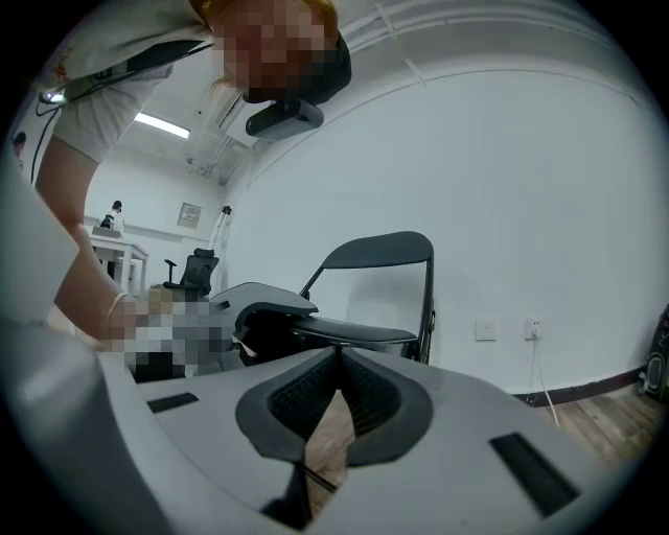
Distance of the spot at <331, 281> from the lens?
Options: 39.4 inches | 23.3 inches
39.4 inches
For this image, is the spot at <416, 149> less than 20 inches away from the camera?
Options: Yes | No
No
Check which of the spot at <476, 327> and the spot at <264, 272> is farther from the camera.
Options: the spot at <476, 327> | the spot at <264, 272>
the spot at <264, 272>
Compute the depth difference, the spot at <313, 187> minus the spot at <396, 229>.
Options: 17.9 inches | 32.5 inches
17.9 inches
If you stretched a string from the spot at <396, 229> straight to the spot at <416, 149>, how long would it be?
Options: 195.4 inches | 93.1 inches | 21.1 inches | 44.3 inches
21.1 inches
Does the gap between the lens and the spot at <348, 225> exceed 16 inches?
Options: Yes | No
Yes
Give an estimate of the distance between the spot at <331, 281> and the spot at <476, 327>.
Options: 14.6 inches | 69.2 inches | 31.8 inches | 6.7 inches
31.8 inches
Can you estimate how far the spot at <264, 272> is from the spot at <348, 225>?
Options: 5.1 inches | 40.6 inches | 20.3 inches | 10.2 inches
40.6 inches
